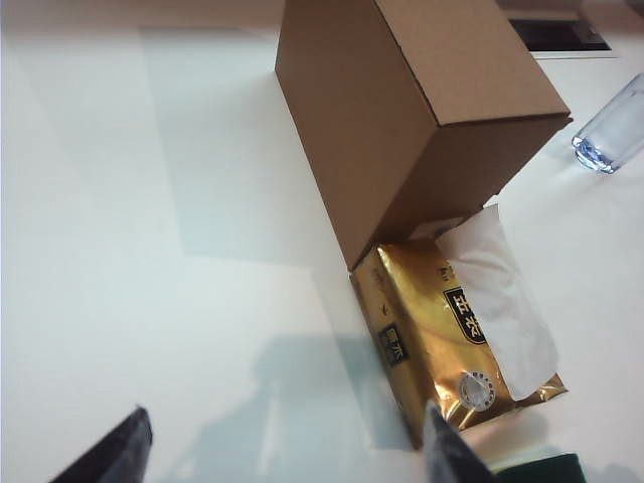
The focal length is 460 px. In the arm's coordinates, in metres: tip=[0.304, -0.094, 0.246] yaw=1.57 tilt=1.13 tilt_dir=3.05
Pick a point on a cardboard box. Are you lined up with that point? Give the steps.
Cardboard box: pixel (413, 112)
Going straight down, the gripper lands: below the picture
Error right in the picture ≈ 0.063 m
Error up in the picture ≈ 0.178 m
Picture right, in the arm's axes = (cos(yaw), sin(yaw)) = (cos(1.57), sin(1.57)) = (0.001, 1.000)
Picture up, in the arm's axes = (-sin(yaw), cos(yaw)) = (-1.000, 0.001)
Move = error right * picture right + error up * picture up = 0.063 * (0.001, 1.000) + 0.178 * (-1.000, 0.001) = (-0.178, 0.063) m
New position = tip + move = (0.304, -0.094) + (-0.178, 0.063) = (0.126, -0.031) m
Distance to move = sqrt((-0.178)^2 + 0.063^2) = 0.189 m
Lined up (within 0.02 m)? 0.189 >= 0.02, so no
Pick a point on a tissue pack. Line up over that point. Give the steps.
Tissue pack: pixel (453, 343)
Going straight down, the gripper lands: below the picture
Error right in the picture ≈ 0.124 m
Error up in the picture ≈ 0.095 m
Picture right, in the arm's axes = (cos(yaw), sin(yaw)) = (cos(1.57), sin(1.57)) = (0.001, 1.000)
Picture up, in the arm's axes = (-sin(yaw), cos(yaw)) = (-1.000, 0.001)
Move = error right * picture right + error up * picture up = 0.124 * (0.001, 1.000) + 0.095 * (-1.000, 0.001) = (-0.095, 0.124) m
New position = tip + move = (0.304, -0.094) + (-0.095, 0.124) = (0.209, 0.030) m
Distance to move = sqrt((-0.095)^2 + 0.124^2) = 0.156 m
Lined up to begin with (within 0.02 m)? 0.156 >= 0.02, so no
